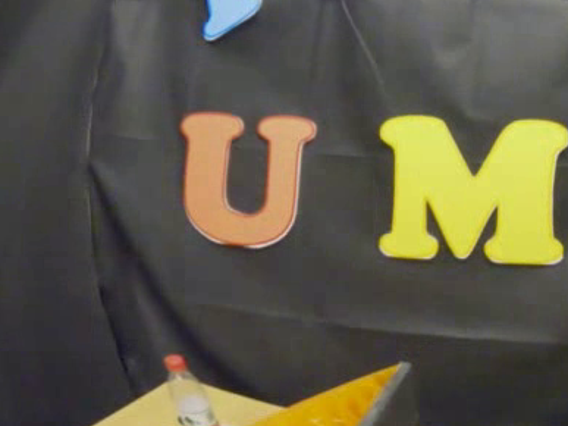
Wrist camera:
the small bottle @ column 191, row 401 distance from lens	70 centimetres
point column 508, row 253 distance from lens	79 centimetres
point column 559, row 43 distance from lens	70 centimetres
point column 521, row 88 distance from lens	74 centimetres
